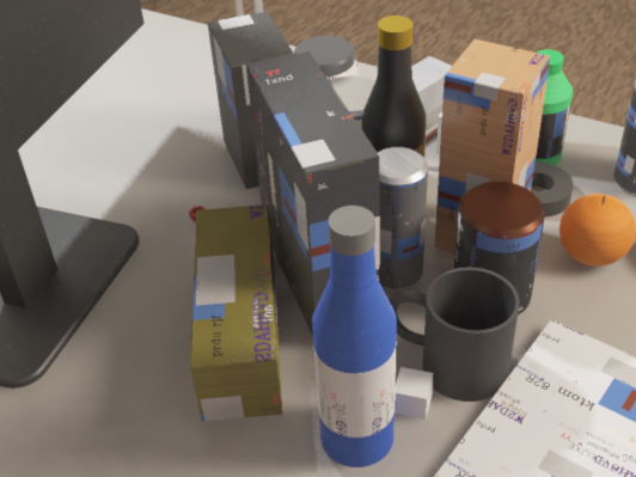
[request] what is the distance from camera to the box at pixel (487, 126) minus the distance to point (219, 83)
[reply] Close to -19.6 centimetres.
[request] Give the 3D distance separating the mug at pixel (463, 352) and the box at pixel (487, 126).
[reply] Roughly 20.1 centimetres in a straight line.
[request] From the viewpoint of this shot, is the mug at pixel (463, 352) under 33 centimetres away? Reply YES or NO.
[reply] NO
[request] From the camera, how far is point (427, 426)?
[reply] Approximately 72.7 centimetres.
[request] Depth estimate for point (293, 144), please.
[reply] Roughly 69.5 centimetres from the viewpoint.
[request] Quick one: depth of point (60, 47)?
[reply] The depth is 85.5 centimetres.
